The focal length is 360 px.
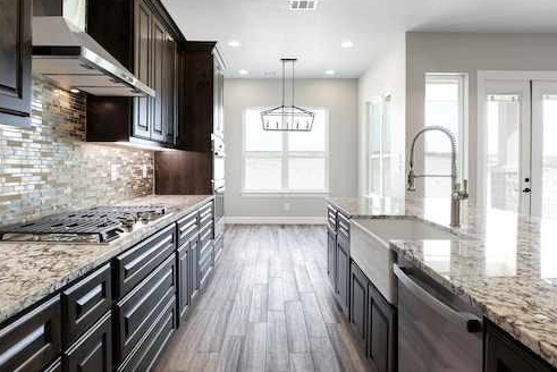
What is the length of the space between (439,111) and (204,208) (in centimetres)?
323

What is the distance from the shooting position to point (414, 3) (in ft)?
11.6

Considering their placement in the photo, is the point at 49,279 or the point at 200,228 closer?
the point at 49,279

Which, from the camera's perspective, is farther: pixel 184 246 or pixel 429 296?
pixel 184 246

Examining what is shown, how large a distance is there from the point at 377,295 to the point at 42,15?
2196mm

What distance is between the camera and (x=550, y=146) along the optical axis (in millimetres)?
4621

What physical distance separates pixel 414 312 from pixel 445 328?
0.25 m

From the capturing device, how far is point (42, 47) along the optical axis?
150cm

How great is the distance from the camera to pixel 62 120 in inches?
86.9

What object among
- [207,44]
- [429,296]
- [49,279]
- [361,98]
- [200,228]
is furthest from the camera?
[361,98]

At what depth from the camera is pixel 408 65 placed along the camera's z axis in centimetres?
436

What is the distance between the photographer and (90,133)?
8.12 ft

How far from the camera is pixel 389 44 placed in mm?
4873

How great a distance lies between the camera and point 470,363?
3.43 feet

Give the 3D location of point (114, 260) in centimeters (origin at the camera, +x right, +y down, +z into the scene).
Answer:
(-70, 31, 149)

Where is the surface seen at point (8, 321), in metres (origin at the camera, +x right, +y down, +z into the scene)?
(-0.68, 0.34, 0.89)

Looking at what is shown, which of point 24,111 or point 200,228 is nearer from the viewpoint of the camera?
point 24,111

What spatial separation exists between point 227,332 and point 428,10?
364 cm

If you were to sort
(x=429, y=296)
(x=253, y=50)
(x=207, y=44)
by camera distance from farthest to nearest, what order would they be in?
(x=253, y=50) > (x=207, y=44) > (x=429, y=296)

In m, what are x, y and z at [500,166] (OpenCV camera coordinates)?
(2.75, -0.26, 4.59)

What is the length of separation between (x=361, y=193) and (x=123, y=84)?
5.42 m

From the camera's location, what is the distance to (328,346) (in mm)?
2527

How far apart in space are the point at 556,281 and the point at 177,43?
12.5 feet
